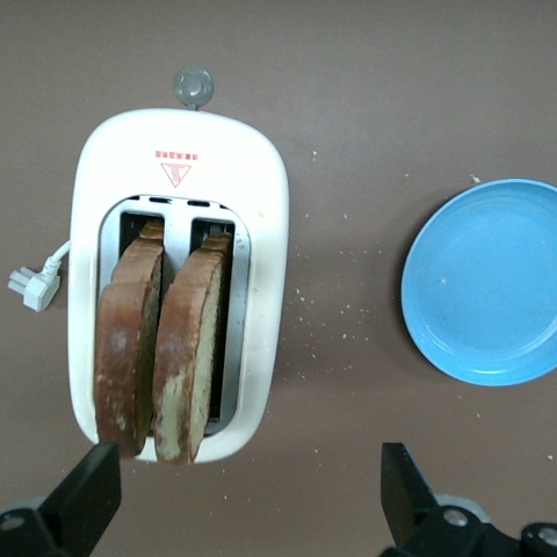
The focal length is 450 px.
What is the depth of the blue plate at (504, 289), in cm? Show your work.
Real size ≈ 19.6 cm
Edges: (505, 180), (505, 384)
Apparent size = 384 − 180 = 204 px
Depth = focal length × real size ÷ apparent size = 450 × 19.6 ÷ 204 = 43.2 cm
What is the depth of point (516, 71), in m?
0.407
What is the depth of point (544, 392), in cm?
46.9
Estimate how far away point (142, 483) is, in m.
0.465
